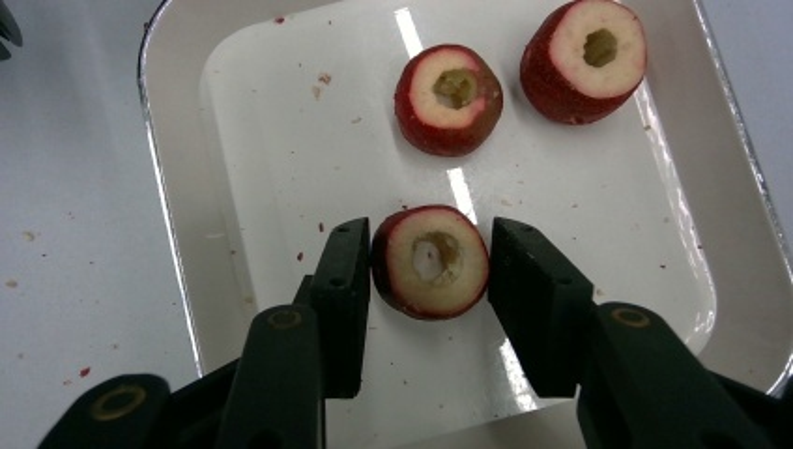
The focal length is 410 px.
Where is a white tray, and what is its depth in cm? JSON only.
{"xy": [285, 158], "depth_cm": 12.2}
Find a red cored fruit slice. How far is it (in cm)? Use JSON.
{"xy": [431, 262], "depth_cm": 8.6}
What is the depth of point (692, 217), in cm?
11.7
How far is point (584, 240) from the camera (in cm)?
11.7
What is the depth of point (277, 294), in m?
0.119
